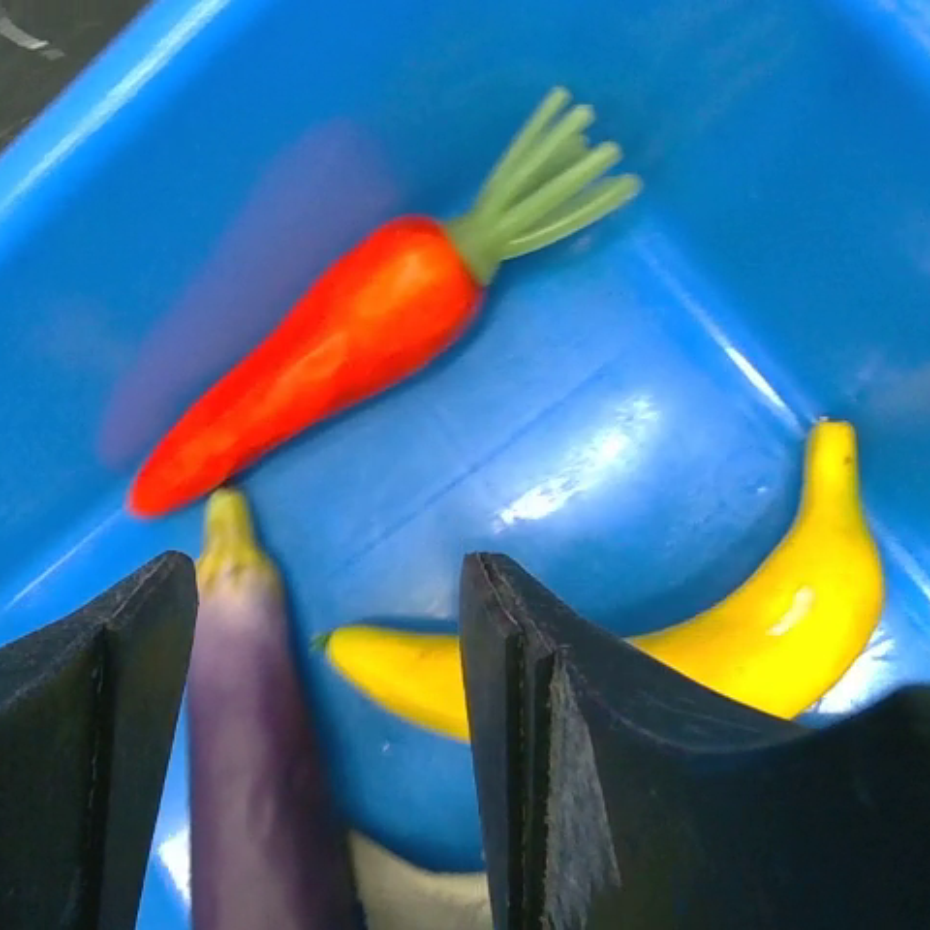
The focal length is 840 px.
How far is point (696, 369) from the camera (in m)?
0.25
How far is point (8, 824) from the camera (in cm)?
7.0
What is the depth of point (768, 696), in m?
0.21
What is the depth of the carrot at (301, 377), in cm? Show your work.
Real size ≈ 18.5 cm
Opposite edges: (136, 512), (588, 144)
Size in pixels = sqrt((588 - 136)^2 + (512 - 144)^2) = 583 px
Distance from the camera = focal length * real size / size in pixels = 840 * 18.5 / 583 = 26.7 cm
